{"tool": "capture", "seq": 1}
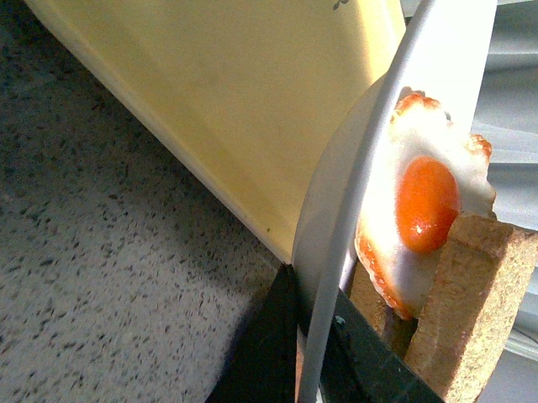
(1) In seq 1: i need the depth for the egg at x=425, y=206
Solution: Around 130 mm.
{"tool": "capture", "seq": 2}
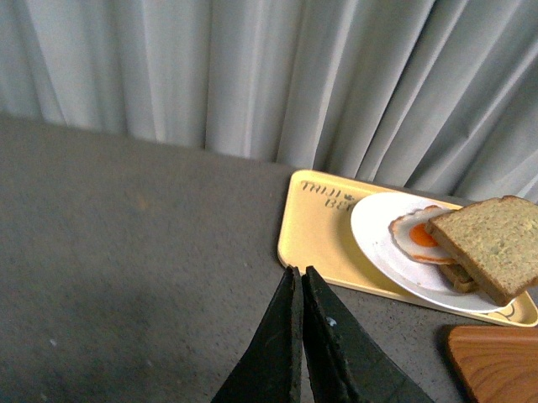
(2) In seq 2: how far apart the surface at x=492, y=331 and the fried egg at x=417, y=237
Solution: I'd say 129 mm.
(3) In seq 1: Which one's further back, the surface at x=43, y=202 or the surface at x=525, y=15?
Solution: The surface at x=525, y=15 is the farther one.
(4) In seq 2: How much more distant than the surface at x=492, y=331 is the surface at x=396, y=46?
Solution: By about 88 mm.
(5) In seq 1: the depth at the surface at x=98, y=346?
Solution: Somewhere near 115 mm.
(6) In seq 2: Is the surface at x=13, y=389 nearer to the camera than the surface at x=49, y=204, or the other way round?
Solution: That's the surface at x=13, y=389.
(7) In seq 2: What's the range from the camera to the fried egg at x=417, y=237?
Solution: The fried egg at x=417, y=237 sits about 431 mm away.
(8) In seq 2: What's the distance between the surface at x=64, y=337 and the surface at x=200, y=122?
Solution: It comes to 392 mm.
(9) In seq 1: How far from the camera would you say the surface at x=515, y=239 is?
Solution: Its depth is about 114 mm.
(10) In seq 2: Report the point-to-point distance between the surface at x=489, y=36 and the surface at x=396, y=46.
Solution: I get 112 mm.
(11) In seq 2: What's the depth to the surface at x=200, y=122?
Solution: Roughly 572 mm from the viewpoint.
